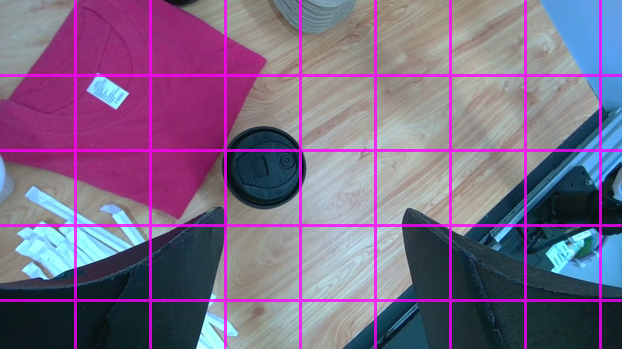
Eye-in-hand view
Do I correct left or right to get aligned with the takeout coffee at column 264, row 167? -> Left
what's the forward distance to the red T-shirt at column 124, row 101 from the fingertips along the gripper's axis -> 0.223 meters
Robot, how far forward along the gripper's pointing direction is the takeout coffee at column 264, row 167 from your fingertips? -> 0.135 meters
